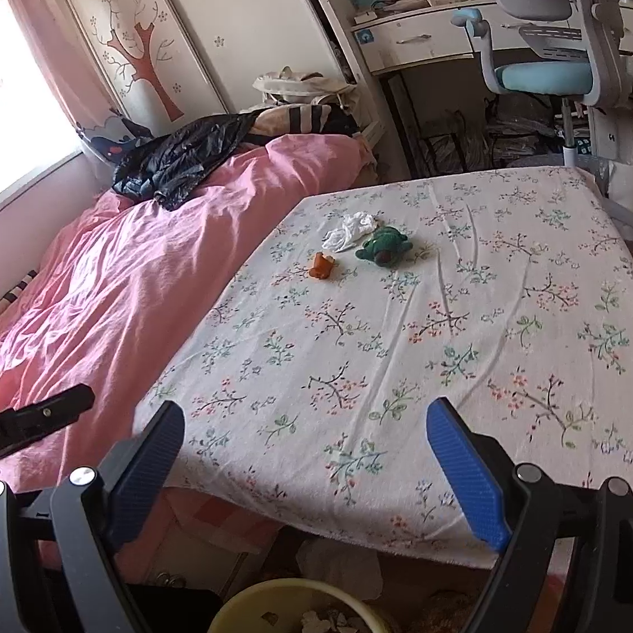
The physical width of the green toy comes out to four centimetres.
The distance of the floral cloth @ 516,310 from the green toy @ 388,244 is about sixteen centimetres.
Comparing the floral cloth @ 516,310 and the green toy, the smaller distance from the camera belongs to the floral cloth.
